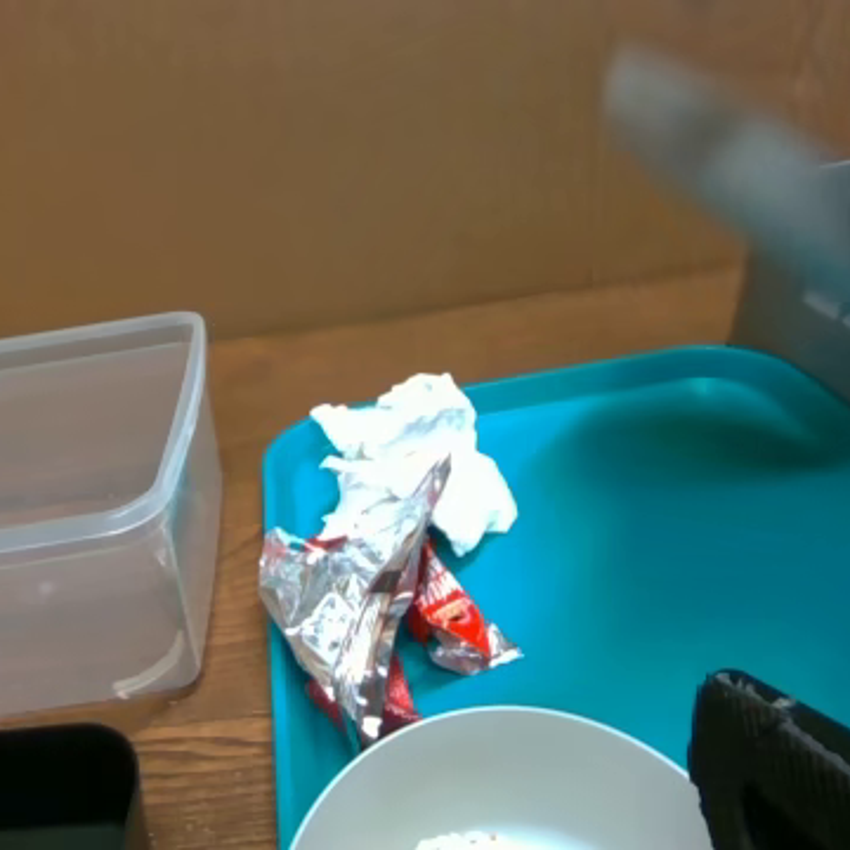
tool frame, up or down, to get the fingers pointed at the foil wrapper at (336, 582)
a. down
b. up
a
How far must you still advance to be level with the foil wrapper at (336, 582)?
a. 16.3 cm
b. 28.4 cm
a
